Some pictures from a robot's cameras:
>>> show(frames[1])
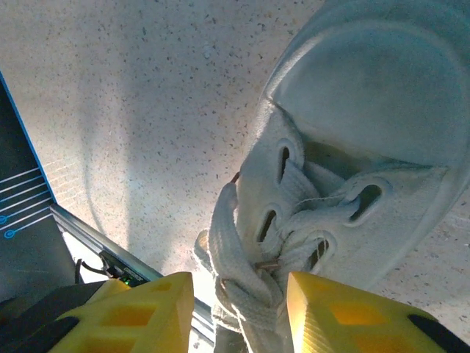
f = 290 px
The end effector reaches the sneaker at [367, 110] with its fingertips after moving two inches right, two inches up and one inch forward.
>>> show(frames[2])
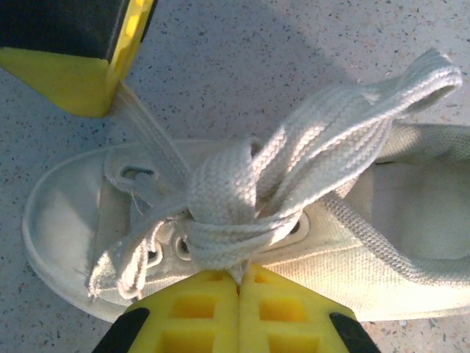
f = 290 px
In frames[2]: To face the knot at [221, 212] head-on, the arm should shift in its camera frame up.
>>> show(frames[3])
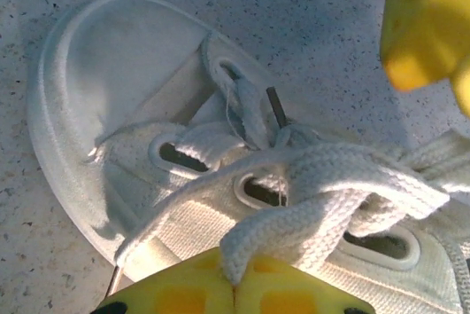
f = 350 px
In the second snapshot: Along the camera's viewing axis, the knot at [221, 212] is three inches out.
